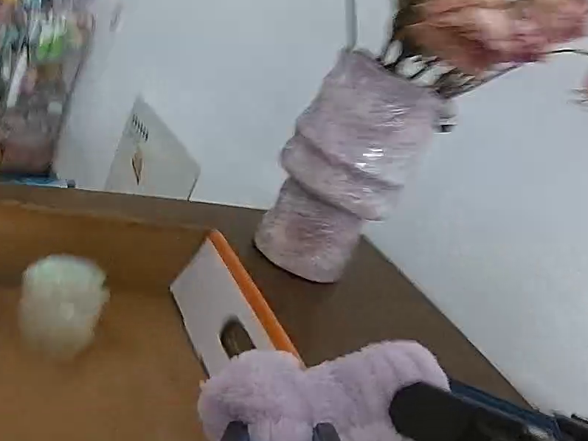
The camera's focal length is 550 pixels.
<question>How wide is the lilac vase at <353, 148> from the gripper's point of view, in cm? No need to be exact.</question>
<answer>That'd be about 13 cm.</answer>
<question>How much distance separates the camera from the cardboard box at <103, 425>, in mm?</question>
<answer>Depth: 325 mm.</answer>
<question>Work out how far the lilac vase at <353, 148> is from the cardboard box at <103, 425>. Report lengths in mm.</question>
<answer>The distance is about 345 mm.</answer>
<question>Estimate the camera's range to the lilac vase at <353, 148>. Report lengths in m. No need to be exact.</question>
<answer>Roughly 0.52 m from the viewpoint.</answer>
